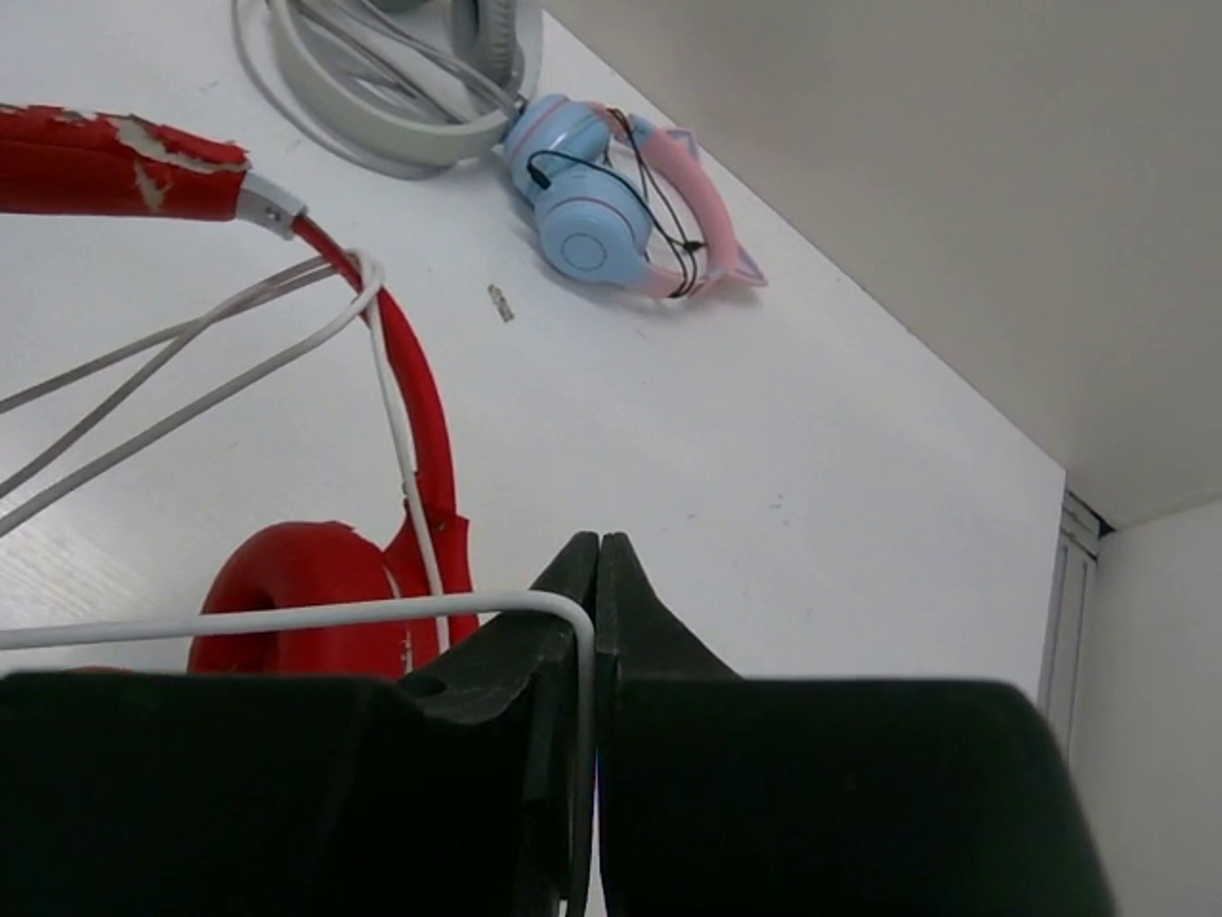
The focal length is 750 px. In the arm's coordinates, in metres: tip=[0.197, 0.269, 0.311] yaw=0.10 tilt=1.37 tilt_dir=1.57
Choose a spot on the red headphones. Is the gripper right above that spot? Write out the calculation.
Red headphones: at (69, 163)
Where the gripper would land: (378, 727)
Offset right in the image ≈ -0.116 m
Offset up in the image ≈ 0.075 m
Image right, in the arm's axes = (cos(yaw), sin(yaw)) = (cos(0.10), sin(0.10)) = (0.995, 0.100)
Image up, in the arm's axes = (-sin(yaw), cos(yaw)) = (-0.100, 0.995)
Move = offset right × image right + offset up × image up = -0.116 × (0.995, 0.100) + 0.075 × (-0.100, 0.995) = (-0.123, 0.063) m
New position = tip + move = (0.197, 0.269) + (-0.123, 0.063) = (0.074, 0.332) m
Length of the move = √((-0.123)² + 0.063²) = 0.138 m
Lined up (within 0.02 m)? 0.138 ≥ 0.02, so no
